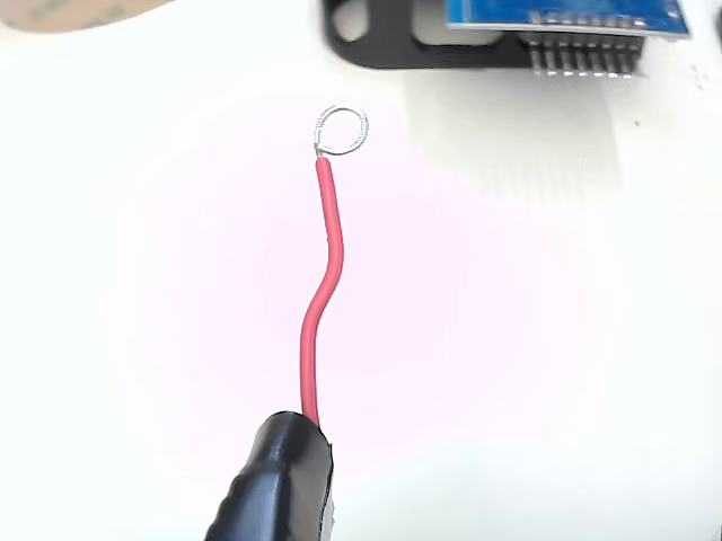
**Question:** Distance from camera: which is greater, the spot at [177, 86] or the spot at [415, 463]?
**Answer:** spot at [177, 86]

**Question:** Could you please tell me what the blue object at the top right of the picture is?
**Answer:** It appears to be a circuit board with a row of metal pins.

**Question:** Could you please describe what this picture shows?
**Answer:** A red insulated wire with its bare end bent into a loop extends from a black tip over a white surface, with part of a blue circuit board and a black piece near the top.

**Question:** How far is the spot at [94, 346] from me, looking through this camera, in cm? Leave out the unit.
**Answer:** 28

**Question:** what is distance of the table at [542, 339] to the camera
In cm, please. Leave out the unit.
**Answer:** 28

**Question:** Next: depth of the spot at [389, 120] minus depth of the spot at [369, 422]. In cm, please. Leave out the unit.
**Answer:** 6

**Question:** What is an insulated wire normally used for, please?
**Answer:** Carrying electricity.

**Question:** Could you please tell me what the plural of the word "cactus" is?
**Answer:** The plural of "cactus" is "cacti" or "cactuses".

